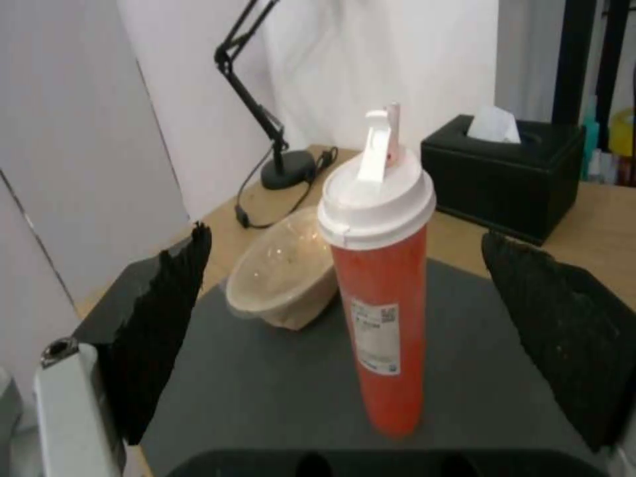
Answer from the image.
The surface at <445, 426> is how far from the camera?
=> 308 mm.
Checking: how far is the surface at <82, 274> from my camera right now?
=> 980 mm.
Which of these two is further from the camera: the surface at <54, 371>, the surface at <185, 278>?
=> The surface at <185, 278>.
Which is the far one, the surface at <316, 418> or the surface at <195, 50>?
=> The surface at <195, 50>.
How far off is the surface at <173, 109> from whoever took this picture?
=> 1052 mm.
